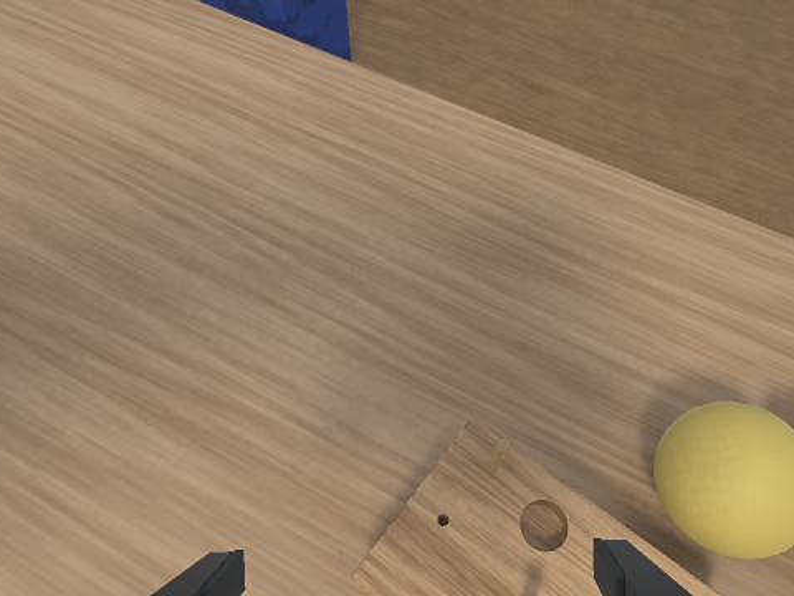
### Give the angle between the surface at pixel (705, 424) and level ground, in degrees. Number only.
51

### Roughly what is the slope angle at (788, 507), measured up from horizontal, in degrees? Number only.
35

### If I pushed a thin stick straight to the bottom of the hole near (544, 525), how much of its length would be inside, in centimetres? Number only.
0.8

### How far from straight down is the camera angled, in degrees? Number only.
31

